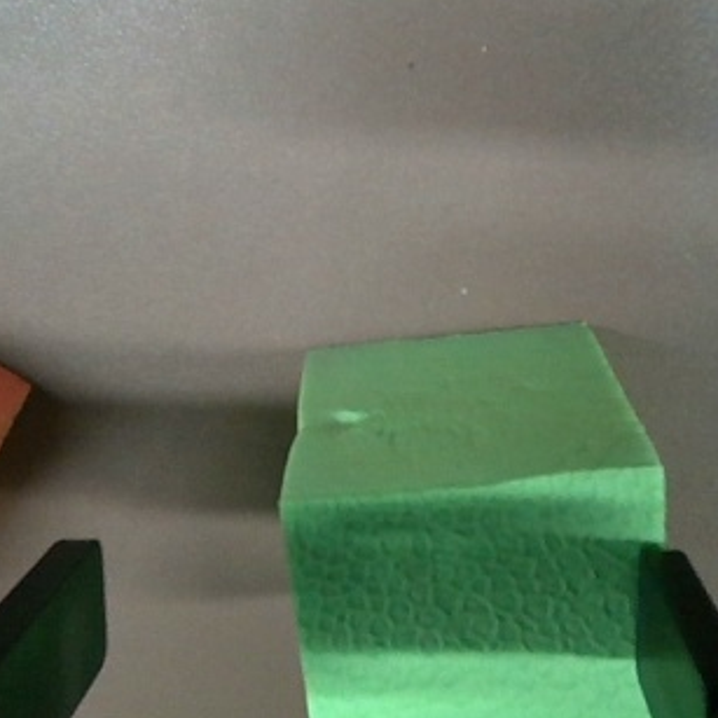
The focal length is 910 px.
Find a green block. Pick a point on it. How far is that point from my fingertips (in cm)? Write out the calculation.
Where the fingertips would meet: at (371, 593), depth ≈ 16.4 cm
Green block: at (475, 487), depth ≈ 14.0 cm
Ahead = object depth − fingertip depth = 14.0 − 16.4 = -2.4 cm
Right of the fingertips ≈ 1.8 cm
Down from the fingertips ≈ -2.6 cm
Total distance = √(ahead² + right² + down²) = √((-2.4)² + 1.8² + (-2.6)²) = 4.0 cm
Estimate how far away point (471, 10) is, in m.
0.178
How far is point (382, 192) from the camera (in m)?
0.187
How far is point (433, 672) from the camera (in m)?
0.148
